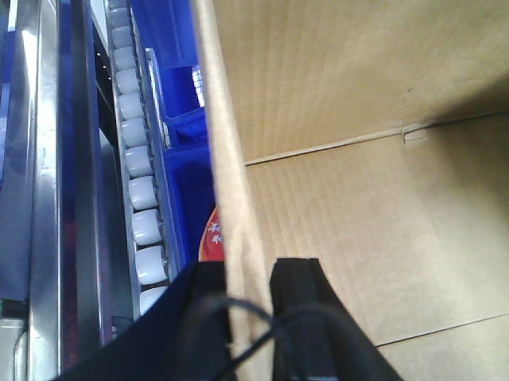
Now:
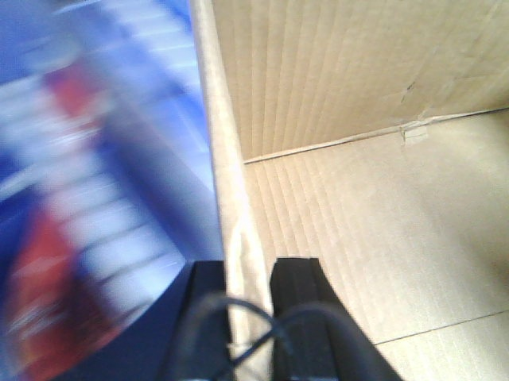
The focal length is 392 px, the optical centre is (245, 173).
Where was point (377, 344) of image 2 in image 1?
[377, 346]
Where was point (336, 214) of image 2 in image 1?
[336, 213]
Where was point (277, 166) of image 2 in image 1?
[277, 168]
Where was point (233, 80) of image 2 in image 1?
[233, 79]
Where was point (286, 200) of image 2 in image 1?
[286, 199]
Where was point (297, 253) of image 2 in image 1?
[297, 255]
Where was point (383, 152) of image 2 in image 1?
[383, 150]
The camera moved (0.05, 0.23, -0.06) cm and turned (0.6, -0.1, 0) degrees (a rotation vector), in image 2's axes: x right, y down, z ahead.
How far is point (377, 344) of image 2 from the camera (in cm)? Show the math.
In image 1: (377, 346)
Lens distortion: small
With the camera's turn undone = (377, 346) rotated by (-0.6, 0.1, 0) degrees = (378, 351)
Parallax in y = 351 − 344 = 7 px, too small to triangulate
Depth ≈ 26.8 cm
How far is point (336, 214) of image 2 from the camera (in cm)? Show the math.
In image 1: (336, 213)
Lens distortion: small
With the camera's turn undone = (336, 213) rotated by (-0.6, 0.1, 0) degrees = (337, 217)
Parallax in y = 217 − 214 = 3 px, too small to triangulate
Depth ≈ 30.2 cm
